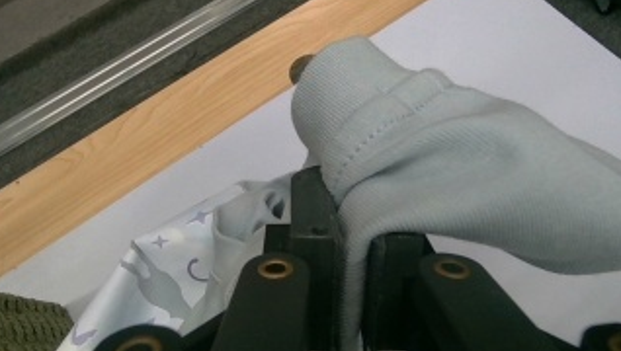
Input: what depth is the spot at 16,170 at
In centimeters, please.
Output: 110.6
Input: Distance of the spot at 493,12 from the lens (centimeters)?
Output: 47.1
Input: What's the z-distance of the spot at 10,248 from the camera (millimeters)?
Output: 392
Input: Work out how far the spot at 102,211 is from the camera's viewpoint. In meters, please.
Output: 0.387
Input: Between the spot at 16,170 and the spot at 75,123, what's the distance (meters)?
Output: 0.195
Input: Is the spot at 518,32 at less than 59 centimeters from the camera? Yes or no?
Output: yes
